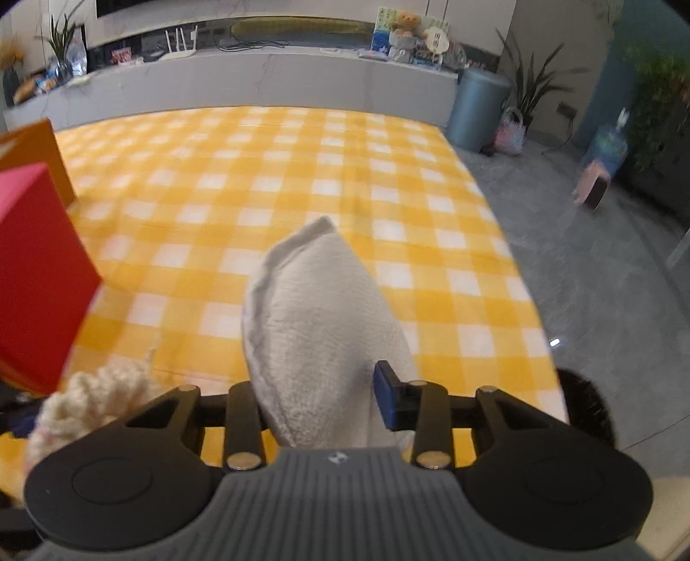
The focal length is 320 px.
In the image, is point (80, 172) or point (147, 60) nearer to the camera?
point (80, 172)

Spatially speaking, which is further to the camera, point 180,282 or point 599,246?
point 599,246

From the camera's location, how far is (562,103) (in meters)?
1.441

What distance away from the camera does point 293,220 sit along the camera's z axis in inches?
10.80

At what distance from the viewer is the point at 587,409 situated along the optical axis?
1.266ft

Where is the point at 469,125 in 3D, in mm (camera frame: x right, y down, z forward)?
(601, -768, 1272)

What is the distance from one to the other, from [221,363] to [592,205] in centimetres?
170.7

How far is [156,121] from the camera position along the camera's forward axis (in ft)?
1.315

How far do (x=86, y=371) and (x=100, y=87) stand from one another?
196.5 cm

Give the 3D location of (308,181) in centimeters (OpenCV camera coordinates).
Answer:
(-3.2, -10.9, 31.1)

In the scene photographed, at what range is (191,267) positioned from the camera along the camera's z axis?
23.3 cm

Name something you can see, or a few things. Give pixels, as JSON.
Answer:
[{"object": "cream plush shell", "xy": [319, 328]}]

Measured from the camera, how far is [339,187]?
31.1cm

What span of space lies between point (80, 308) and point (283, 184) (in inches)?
8.64

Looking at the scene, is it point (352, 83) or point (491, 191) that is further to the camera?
point (352, 83)

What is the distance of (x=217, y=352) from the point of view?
0.193 meters

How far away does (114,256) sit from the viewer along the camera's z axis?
229 millimetres

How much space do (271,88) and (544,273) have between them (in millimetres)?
1436
